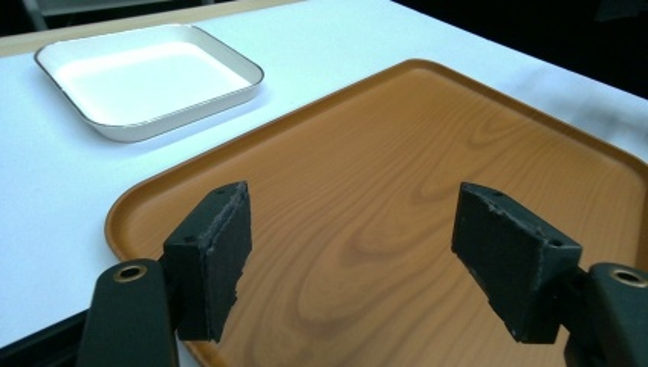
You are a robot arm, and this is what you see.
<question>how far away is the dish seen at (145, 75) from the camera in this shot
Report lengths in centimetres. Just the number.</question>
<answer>31.4</answer>
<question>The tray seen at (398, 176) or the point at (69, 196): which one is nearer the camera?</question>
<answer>point at (69, 196)</answer>
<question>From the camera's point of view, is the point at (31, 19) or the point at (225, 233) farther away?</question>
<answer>point at (31, 19)</answer>
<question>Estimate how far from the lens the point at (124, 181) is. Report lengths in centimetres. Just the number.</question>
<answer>22.4</answer>
